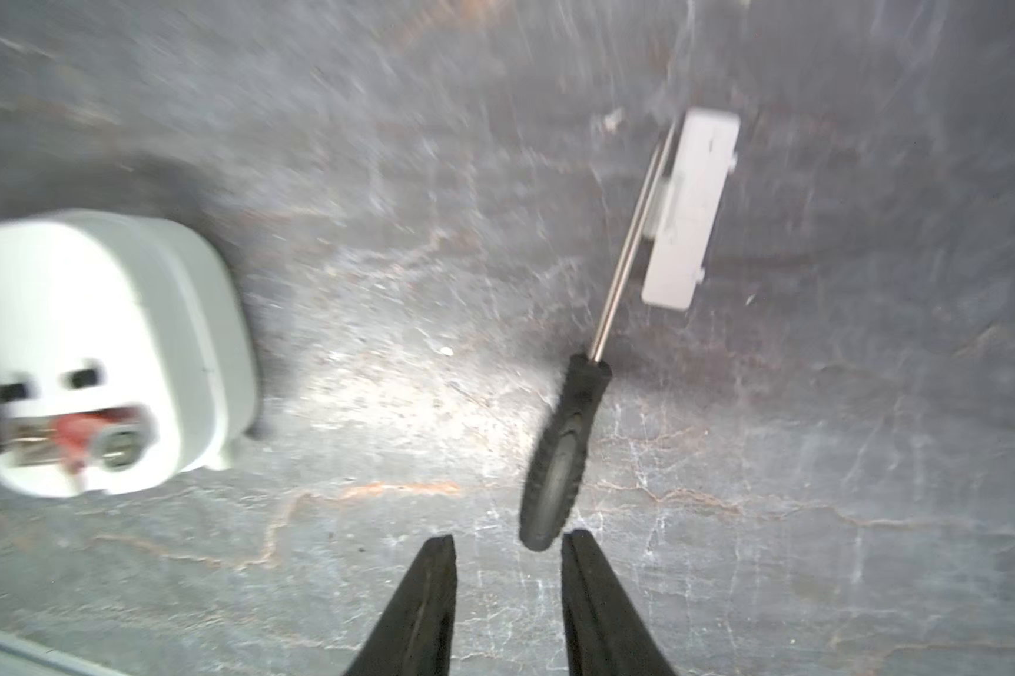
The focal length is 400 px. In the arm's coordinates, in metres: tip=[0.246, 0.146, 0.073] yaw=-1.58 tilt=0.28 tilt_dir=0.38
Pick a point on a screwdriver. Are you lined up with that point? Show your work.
Screwdriver: at (556, 451)
Spot straight below the gripper: (528, 443)
Error right in the image ≈ 0.011 m
Error up in the image ≈ 0.001 m
Image right, in the arm's axes = (cos(yaw), sin(yaw)) = (cos(-1.58), sin(-1.58)) = (-0.009, -1.000)
Image up, in the arm's axes = (-sin(yaw), cos(yaw)) = (1.000, -0.009)
Move = error right × image right + error up × image up = 0.011 × (-0.009, -1.000) + 0.001 × (1.000, -0.009) = (0.001, -0.011) m
New position = tip + move = (0.246, 0.146) + (0.001, -0.011) = (0.247, 0.135) m
Distance to move = √(0.001² + (-0.011)²) = 0.011 m
Lined up (within 0.02 m)? 0.011 < 0.02, so yes
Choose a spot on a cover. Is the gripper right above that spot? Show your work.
Cover: at (689, 207)
Spot straight below the gripper: (528, 443)
Error right in the image ≈ 0.052 m
Error up in the image ≈ 0.084 m
Image right, in the arm's axes = (cos(yaw), sin(yaw)) = (cos(-1.58), sin(-1.58)) = (-0.009, -1.000)
Image up, in the arm's axes = (-sin(yaw), cos(yaw)) = (1.000, -0.009)
Move = error right × image right + error up × image up = 0.052 × (-0.009, -1.000) + 0.084 × (1.000, -0.009) = (0.084, -0.053) m
New position = tip + move = (0.246, 0.146) + (0.084, -0.053) = (0.330, 0.093) m
Distance to move = √(0.084² + (-0.053)²) = 0.099 m
Lined up (within 0.02 m)? 0.099 ≥ 0.02, so no
